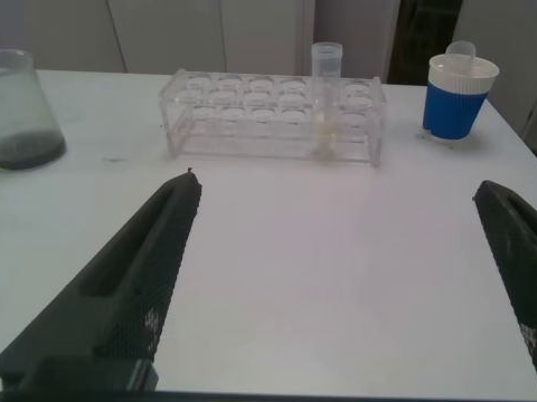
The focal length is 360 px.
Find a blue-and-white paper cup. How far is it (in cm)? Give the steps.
Pixel: (462, 74)
Opposite edges: (428, 78), (482, 104)
Size in pixels = sqrt((482 - 428)**2 + (104 - 78)**2) = 60 px
Actual size ~ 6.9 cm
Distance = focal length * actual size / size in pixels = 360 * 6.9 / 60 = 41.4 cm
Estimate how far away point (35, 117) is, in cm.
37.2
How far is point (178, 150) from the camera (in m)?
0.419
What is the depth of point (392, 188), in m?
0.385
